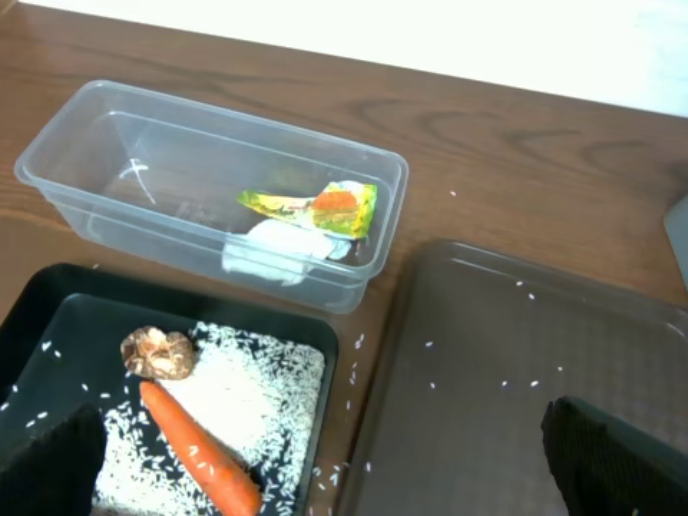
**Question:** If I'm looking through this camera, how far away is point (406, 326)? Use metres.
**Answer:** 0.434 m.

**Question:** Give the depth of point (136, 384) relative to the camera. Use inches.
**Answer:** 15.0 in.

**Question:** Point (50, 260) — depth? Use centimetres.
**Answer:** 44.1 cm.

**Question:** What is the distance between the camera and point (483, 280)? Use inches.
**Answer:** 18.3 in.

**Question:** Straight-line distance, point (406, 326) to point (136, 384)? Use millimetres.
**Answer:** 240 mm.

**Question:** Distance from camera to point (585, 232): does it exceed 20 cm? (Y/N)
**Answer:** Y.

